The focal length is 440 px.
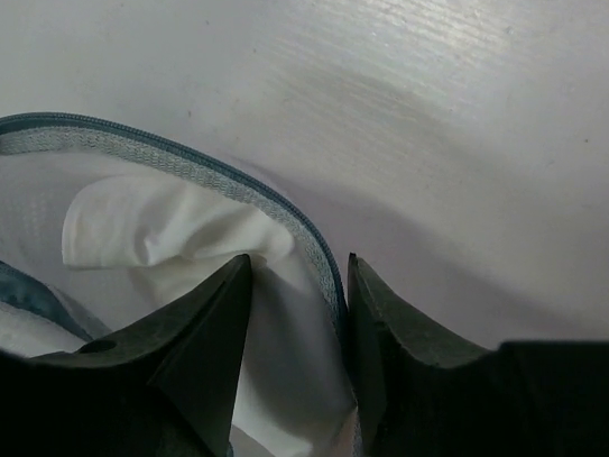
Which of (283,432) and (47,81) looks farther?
(47,81)

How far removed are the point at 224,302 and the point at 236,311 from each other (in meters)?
0.015

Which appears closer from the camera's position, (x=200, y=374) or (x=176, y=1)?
(x=200, y=374)

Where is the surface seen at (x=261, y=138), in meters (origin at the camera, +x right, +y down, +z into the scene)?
(-0.023, -0.048, 0.235)

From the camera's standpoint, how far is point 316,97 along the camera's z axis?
21.6cm

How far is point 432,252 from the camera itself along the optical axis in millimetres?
206

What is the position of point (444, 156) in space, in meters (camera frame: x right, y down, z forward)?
(0.063, -0.032, 0.194)

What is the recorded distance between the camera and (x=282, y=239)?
0.534 ft

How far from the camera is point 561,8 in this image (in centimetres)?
16.2

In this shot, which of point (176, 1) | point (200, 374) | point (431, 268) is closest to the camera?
point (200, 374)

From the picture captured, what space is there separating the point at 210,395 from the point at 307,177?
148 mm

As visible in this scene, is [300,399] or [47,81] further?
[47,81]

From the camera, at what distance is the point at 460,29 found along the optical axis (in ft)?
0.591

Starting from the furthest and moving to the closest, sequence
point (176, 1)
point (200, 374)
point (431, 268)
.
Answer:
point (176, 1) > point (431, 268) > point (200, 374)

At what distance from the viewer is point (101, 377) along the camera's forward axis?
0.049 m

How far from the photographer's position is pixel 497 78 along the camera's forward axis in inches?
7.00

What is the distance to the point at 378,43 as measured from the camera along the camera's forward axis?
19.7 cm

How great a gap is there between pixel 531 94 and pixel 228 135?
0.152 meters

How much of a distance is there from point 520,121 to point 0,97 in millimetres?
359

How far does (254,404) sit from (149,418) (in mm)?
118

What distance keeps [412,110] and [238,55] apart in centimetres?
9.8

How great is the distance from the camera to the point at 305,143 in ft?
0.735

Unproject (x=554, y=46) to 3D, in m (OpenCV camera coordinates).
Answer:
(0.098, -0.071, 0.166)
